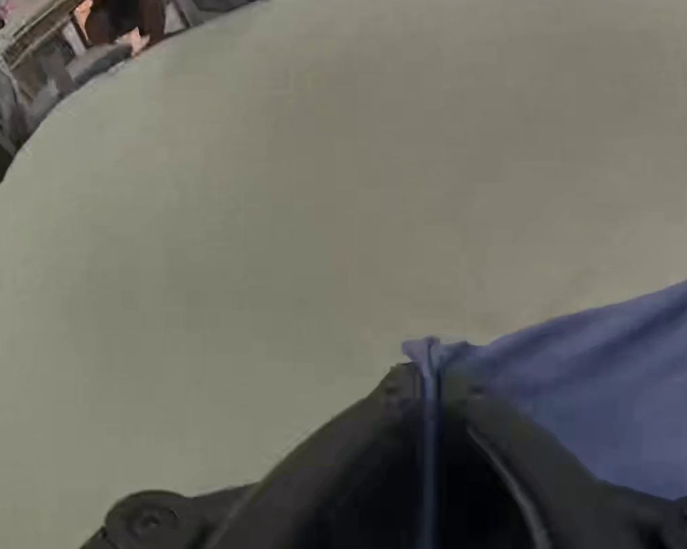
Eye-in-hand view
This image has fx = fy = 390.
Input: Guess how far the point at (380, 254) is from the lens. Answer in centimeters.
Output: Around 20.6 cm
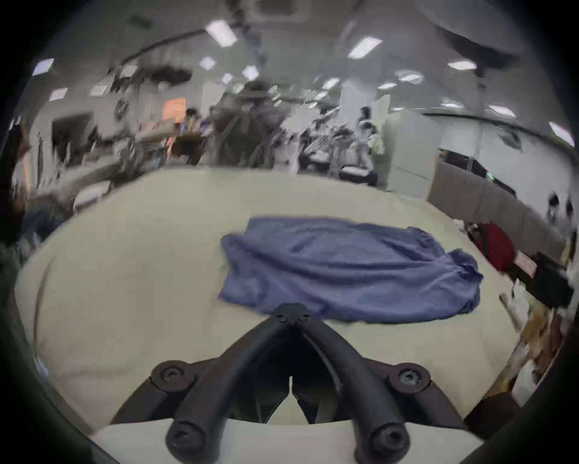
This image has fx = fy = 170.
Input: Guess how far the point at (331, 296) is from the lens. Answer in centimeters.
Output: Around 23.1 cm
